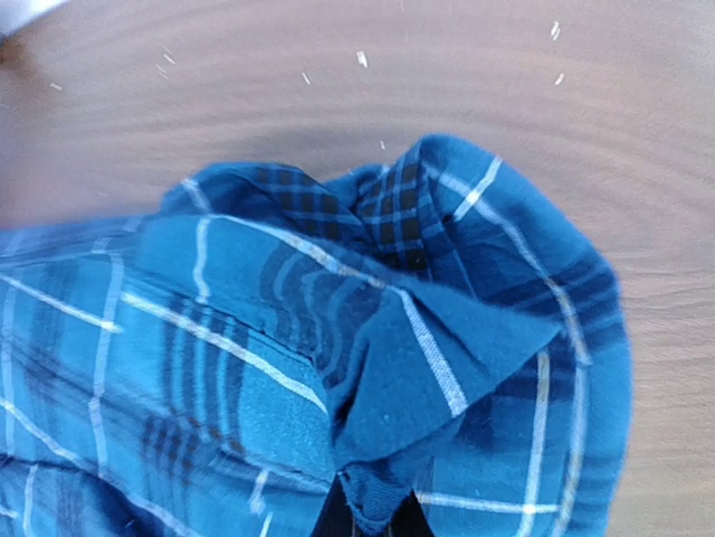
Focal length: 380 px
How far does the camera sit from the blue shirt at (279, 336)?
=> The camera is 147 mm from the blue shirt at (279, 336).
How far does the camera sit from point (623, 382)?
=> The camera is 110 mm from point (623, 382).
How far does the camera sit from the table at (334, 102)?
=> The camera is 184 mm from the table at (334, 102).
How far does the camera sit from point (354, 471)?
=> The camera is 79 mm from point (354, 471).
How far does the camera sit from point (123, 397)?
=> The camera is 173 mm from point (123, 397).
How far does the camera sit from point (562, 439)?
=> The camera is 116 mm from point (562, 439).
